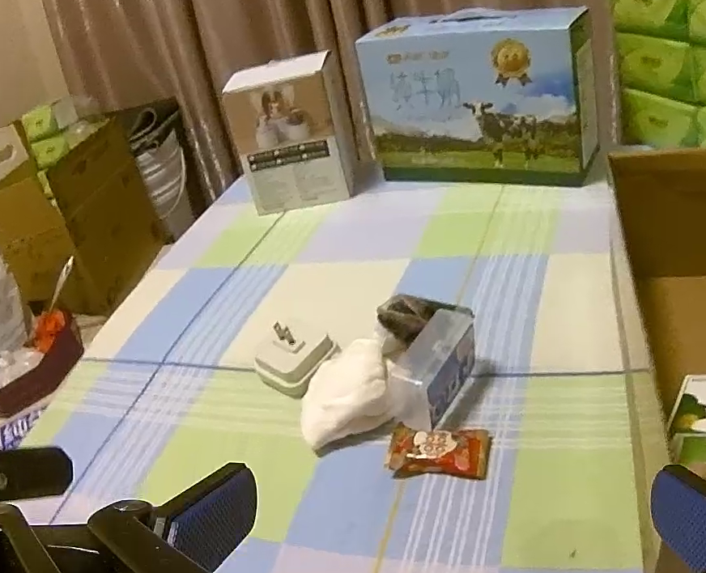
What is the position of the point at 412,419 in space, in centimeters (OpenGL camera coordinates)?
(4.1, -9.4, -42.2)

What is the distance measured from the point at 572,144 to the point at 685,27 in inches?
7.96

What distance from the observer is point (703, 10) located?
539mm

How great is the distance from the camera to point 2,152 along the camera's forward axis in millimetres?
1499

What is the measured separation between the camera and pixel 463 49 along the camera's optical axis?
658mm

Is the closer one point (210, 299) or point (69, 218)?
point (210, 299)

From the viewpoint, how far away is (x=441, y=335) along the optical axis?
44.0 centimetres

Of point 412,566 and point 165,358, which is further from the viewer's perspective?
point 165,358

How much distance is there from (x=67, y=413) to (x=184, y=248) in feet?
0.999

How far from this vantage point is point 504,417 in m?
0.427

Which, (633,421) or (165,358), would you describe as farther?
(165,358)

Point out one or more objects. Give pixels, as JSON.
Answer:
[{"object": "clear plastic case", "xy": [444, 364]}]

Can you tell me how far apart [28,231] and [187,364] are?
3.024ft

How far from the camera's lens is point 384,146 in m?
0.789

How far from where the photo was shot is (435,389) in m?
0.418

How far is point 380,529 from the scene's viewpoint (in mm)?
371

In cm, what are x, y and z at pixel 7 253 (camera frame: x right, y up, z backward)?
(-83.0, 8.9, -127.7)

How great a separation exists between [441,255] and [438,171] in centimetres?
18.0
